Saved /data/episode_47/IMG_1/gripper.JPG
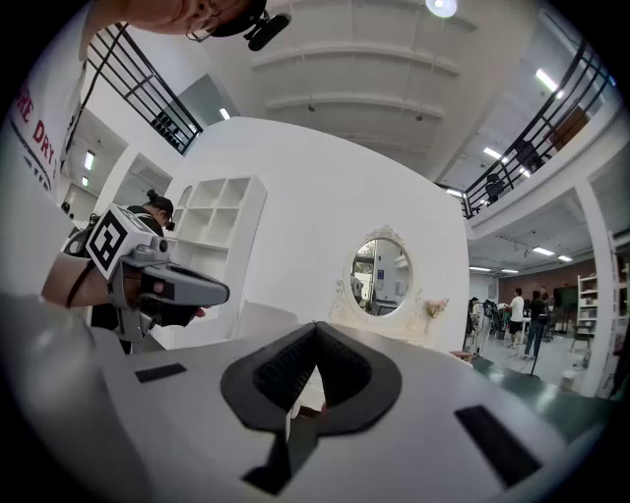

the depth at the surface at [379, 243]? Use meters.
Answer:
1.127 m
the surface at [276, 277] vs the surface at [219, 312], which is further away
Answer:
The surface at [276, 277]
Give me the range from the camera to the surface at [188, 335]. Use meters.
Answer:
0.625 m
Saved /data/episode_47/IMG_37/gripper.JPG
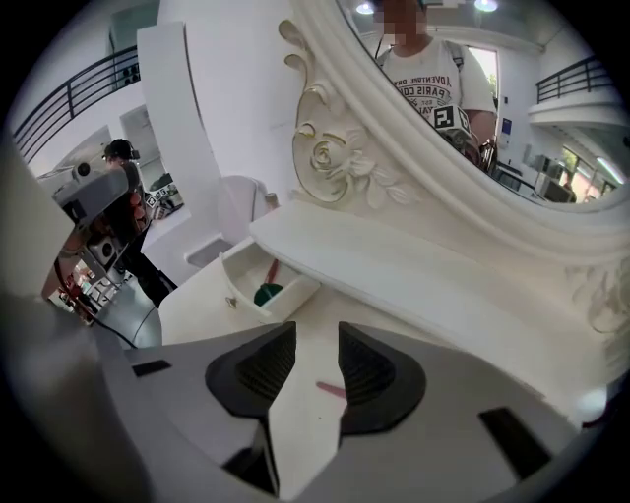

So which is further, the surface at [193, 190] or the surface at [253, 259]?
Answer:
The surface at [193, 190]
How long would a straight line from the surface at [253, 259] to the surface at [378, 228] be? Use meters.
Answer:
0.240 m
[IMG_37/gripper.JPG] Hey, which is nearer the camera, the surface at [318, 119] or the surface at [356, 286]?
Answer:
The surface at [356, 286]
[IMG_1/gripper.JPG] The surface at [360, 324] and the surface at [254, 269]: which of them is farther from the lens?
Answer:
The surface at [254, 269]
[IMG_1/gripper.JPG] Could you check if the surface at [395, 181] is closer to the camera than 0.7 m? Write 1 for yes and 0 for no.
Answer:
0
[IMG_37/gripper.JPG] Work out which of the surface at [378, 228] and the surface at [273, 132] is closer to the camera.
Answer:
The surface at [378, 228]
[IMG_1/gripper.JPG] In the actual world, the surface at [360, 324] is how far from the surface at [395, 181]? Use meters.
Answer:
1.285 m
